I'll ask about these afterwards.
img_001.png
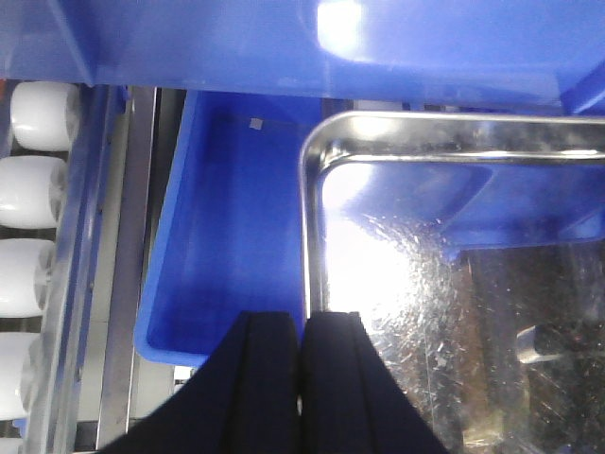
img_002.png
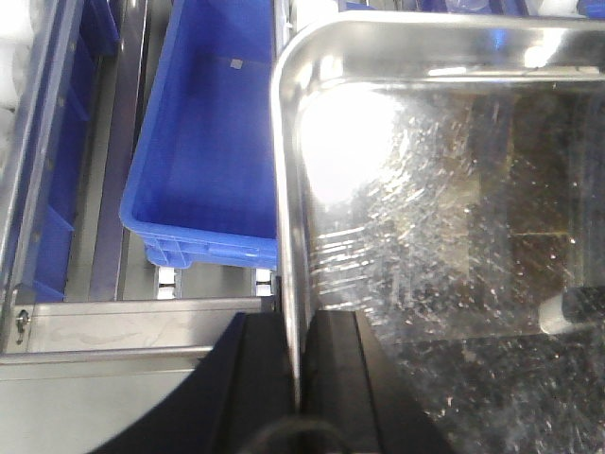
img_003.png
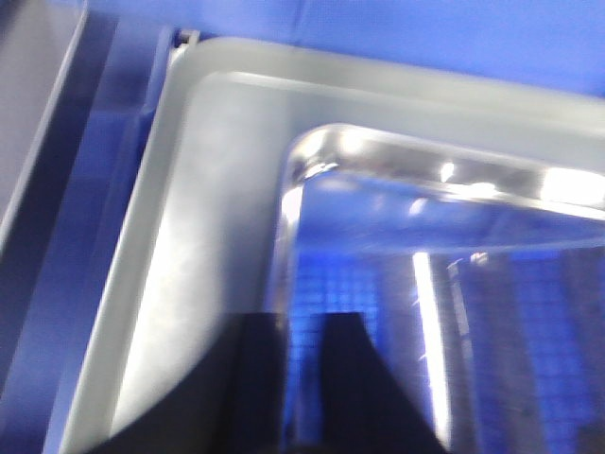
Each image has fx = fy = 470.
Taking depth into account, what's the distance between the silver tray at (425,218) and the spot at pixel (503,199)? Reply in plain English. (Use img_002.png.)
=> The 3D distance between the silver tray at (425,218) and the spot at pixel (503,199) comes to 3.8 cm.
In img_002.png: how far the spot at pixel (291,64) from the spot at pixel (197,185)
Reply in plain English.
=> Straight-line distance, the spot at pixel (291,64) to the spot at pixel (197,185): 63.9 cm.
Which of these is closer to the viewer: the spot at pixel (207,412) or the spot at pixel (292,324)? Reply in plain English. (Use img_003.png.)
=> Between the spot at pixel (207,412) and the spot at pixel (292,324), the one that comes first in depth is the spot at pixel (207,412).
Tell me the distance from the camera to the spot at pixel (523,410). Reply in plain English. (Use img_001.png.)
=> The distance from the camera to the spot at pixel (523,410) is 21.4 cm.
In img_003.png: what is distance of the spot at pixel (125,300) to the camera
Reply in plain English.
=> From where the picture was taken, the spot at pixel (125,300) is about 20.0 cm away.
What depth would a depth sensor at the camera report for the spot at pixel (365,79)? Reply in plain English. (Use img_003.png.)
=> The range from the camera to the spot at pixel (365,79) is 26.1 cm.
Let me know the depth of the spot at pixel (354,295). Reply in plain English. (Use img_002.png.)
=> Measured from the camera, the spot at pixel (354,295) is 15.8 cm away.
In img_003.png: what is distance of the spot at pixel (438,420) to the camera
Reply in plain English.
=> From where the picture was taken, the spot at pixel (438,420) is about 23.9 cm away.
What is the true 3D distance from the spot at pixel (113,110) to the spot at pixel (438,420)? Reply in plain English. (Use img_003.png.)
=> The distance separating the spot at pixel (113,110) and the spot at pixel (438,420) is roughly 22.8 cm.
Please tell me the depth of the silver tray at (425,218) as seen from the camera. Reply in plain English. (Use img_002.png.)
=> The camera is separated from the silver tray at (425,218) by 17.4 cm.
